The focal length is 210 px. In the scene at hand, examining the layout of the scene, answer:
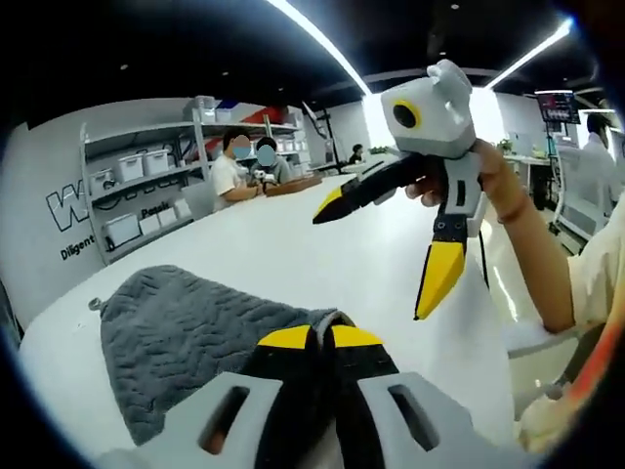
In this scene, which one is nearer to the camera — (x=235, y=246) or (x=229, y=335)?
(x=229, y=335)

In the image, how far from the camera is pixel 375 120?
5165 millimetres

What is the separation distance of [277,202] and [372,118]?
558.7cm

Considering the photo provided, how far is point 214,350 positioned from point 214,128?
10.168ft

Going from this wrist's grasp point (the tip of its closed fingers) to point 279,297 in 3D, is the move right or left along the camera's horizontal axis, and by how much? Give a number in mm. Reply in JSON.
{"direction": "left", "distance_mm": 39}

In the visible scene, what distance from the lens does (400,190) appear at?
0.66 metres

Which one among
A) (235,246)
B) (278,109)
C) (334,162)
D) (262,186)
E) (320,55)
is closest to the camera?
(235,246)

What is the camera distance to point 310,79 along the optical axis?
3.49 meters

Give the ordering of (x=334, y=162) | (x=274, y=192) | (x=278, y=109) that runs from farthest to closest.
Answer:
(x=278, y=109) → (x=334, y=162) → (x=274, y=192)

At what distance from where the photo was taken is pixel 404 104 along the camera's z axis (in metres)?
0.13

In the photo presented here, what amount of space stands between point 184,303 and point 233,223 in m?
0.55

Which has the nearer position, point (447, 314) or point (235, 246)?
point (447, 314)

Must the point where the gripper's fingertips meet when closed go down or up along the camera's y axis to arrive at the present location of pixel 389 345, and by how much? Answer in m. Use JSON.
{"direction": "down", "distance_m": 0.035}

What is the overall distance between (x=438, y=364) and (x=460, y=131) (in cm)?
17.2

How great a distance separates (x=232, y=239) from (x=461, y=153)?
50.4 cm

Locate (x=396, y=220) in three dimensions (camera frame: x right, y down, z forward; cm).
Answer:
(16.1, -2.6, 39.2)

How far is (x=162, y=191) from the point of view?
85.81 inches

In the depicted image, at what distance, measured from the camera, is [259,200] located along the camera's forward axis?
121.0 centimetres

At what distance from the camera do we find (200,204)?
5.176ft

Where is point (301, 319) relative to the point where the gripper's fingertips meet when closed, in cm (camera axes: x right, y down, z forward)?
(-0.9, 1.7, 2.8)

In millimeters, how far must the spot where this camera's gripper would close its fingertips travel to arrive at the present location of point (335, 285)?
107

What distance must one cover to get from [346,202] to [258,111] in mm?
4872

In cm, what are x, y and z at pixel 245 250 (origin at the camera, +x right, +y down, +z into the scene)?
(-14.3, 3.5, 40.0)

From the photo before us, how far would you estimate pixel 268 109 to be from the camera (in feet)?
14.00

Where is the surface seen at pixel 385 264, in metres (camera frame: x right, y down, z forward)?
(0.087, 0.039, 0.250)

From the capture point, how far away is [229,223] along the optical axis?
72.6 centimetres
